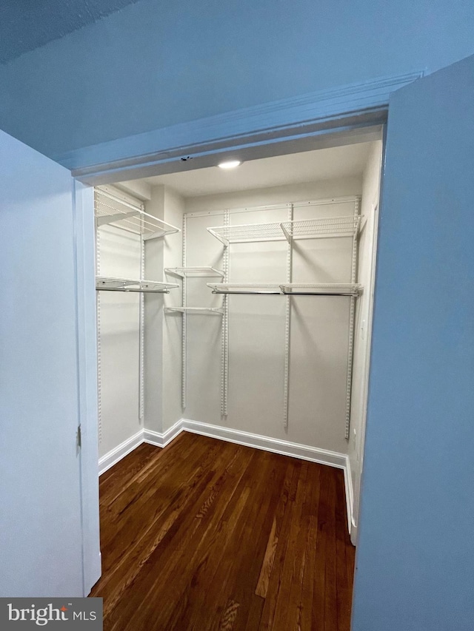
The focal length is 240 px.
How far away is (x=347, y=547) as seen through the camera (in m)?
1.49

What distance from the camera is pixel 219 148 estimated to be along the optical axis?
0.80 metres

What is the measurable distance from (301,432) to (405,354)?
2.01 m

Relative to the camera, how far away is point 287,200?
7.30 feet

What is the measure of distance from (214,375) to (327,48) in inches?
95.5

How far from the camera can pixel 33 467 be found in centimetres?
88

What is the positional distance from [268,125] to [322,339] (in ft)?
5.92

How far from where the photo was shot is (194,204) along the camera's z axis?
253 centimetres

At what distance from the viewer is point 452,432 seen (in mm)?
545

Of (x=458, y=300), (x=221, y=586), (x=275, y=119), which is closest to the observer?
(x=458, y=300)

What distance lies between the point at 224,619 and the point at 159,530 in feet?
2.04

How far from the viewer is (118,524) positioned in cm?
160

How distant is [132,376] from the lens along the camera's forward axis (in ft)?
7.60

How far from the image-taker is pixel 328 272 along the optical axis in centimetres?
214

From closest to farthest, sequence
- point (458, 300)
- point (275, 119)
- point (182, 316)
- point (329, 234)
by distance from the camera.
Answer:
point (458, 300), point (275, 119), point (329, 234), point (182, 316)

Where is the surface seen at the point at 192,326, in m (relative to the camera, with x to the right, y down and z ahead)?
(-0.49, 0.12, 2.63)

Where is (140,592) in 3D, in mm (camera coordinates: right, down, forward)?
(-494, 1421, 1222)

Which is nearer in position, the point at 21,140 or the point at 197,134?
the point at 197,134

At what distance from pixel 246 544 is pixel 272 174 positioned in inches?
106

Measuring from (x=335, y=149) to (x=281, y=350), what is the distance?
166 centimetres

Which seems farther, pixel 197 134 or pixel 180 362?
pixel 180 362

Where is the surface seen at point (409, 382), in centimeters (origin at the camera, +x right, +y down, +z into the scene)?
(42, 16, 58)

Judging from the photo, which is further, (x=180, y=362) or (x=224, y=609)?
(x=180, y=362)
